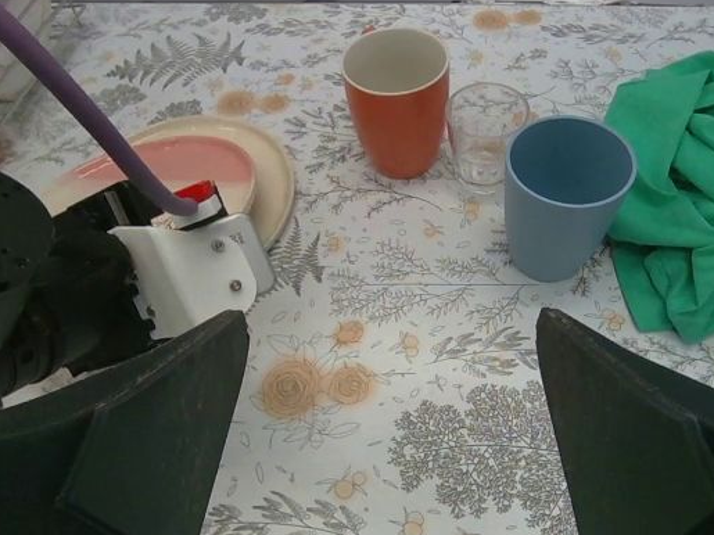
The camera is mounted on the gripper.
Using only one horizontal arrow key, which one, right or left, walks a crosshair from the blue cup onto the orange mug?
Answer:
left
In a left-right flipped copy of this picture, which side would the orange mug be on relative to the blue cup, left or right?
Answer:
right
